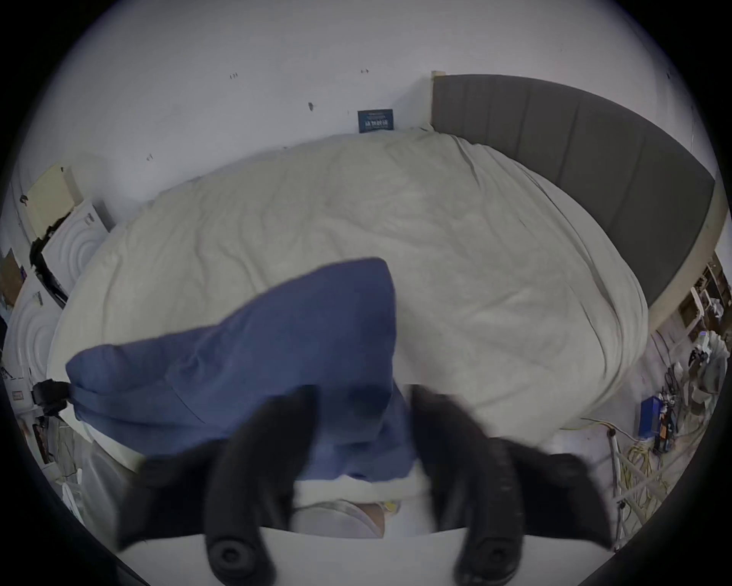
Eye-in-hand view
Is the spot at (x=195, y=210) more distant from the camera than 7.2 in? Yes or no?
Yes
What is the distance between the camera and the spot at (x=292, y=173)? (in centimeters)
49.8 cm, roughly.
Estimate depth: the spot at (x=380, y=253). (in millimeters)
Maybe 276 mm.
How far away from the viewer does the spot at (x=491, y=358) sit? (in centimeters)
It's about 18.3 cm away.
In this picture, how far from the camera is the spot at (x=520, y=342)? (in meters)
0.188 m from the camera.
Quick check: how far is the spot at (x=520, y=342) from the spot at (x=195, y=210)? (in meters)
Straight line: 0.744 m.
